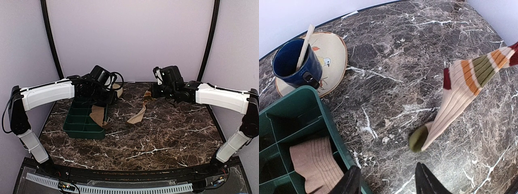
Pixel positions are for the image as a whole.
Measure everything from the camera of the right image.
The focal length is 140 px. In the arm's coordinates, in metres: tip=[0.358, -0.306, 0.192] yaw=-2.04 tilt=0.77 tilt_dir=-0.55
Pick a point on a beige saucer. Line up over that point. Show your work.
Beige saucer: at (333, 52)
Spot straight below the gripper: (380, 155)
Offset right in the image ≈ -0.114 m
Offset up in the image ≈ 0.227 m
Image right, in the arm's axes = (cos(yaw), sin(yaw)) = (cos(-2.04), sin(-2.04)) = (-0.452, -0.892)
Image up, in the arm's axes = (-sin(yaw), cos(yaw)) = (0.892, -0.452)
Move = offset right * image right + offset up * image up = -0.114 * (-0.452, -0.892) + 0.227 * (0.892, -0.452) = (0.254, -0.001) m
Target = tip + move = (0.358, -0.306) + (0.254, -0.001) = (0.612, -0.307) m
Length of the move = sqrt(0.254^2 + (-0.001)^2) = 0.254 m
Lined up before moving (within 0.02 m)? 0.254 >= 0.02, so no
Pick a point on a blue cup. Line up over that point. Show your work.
Blue cup: at (293, 62)
Spot straight below the gripper: (380, 155)
Offset right in the image ≈ -0.198 m
Offset up in the image ≈ 0.183 m
Image right, in the arm's axes = (cos(yaw), sin(yaw)) = (cos(-2.04), sin(-2.04)) = (-0.452, -0.892)
Image up, in the arm's axes = (-sin(yaw), cos(yaw)) = (0.892, -0.452)
Move = offset right * image right + offset up * image up = -0.198 * (-0.452, -0.892) + 0.183 * (0.892, -0.452) = (0.253, 0.094) m
Target = tip + move = (0.358, -0.306) + (0.253, 0.094) = (0.611, -0.212) m
Length of the move = sqrt(0.253^2 + 0.094^2) = 0.270 m
Lined up before moving (within 0.02 m)? 0.270 >= 0.02, so no
